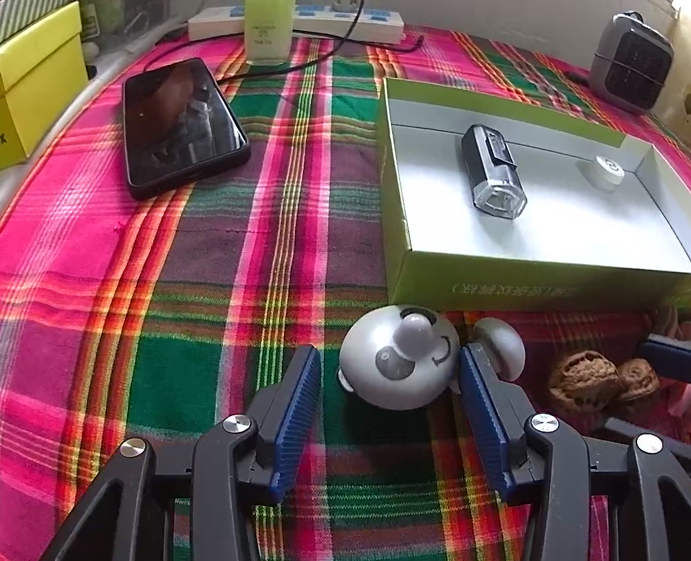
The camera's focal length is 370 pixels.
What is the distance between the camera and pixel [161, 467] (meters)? 0.070 m, roughly.
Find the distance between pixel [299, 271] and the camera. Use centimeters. Roughly 15.4 cm from the viewpoint.
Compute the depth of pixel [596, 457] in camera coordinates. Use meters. The depth is 0.062 m.
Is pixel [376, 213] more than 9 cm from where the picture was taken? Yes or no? yes
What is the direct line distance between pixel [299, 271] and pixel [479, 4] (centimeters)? Just about 58.6 cm.
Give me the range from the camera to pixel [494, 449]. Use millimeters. Roughly 73 mm from the viewpoint.
